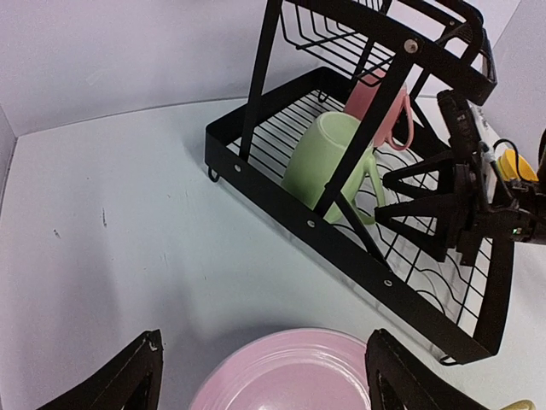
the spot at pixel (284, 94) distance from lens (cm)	41
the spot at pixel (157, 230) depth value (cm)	31
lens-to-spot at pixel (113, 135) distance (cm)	37
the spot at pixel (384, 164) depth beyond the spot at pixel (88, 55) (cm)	9
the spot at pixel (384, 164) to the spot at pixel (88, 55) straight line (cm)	47
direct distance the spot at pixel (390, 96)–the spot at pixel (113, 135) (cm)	37
